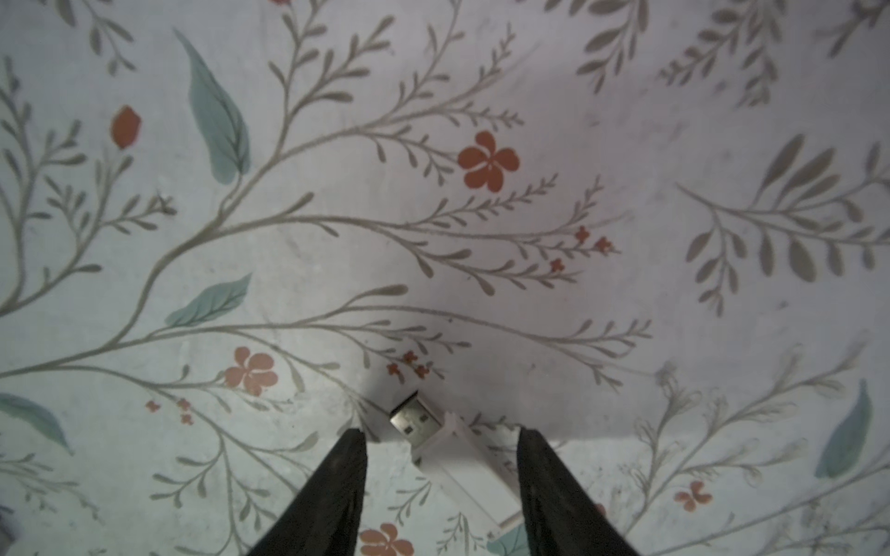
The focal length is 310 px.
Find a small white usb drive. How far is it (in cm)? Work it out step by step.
Pixel: (449, 454)
Edges: (402, 402), (516, 526)
Size in pixels = √((516 − 402)² + (526 − 402)²) = 168 px
Real size ≈ 5.4 cm
Distance from the camera = focal length × real size / size in pixels = 310 × 5.4 / 168 = 10.0 cm
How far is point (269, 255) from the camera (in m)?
0.09
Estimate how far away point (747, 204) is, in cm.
8.5
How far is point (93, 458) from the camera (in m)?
0.10
